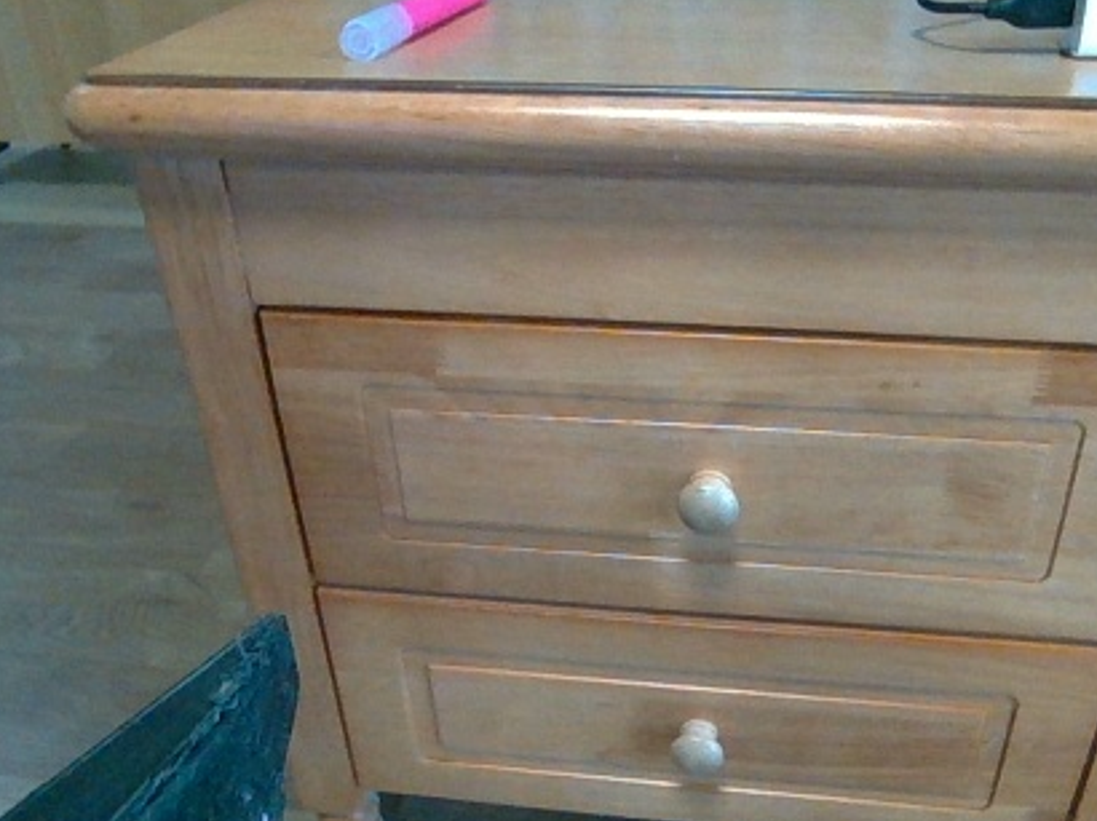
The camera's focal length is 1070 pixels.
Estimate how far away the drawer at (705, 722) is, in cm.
53.6
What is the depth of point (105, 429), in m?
1.145
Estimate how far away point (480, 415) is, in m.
0.447
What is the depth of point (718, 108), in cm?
36.4
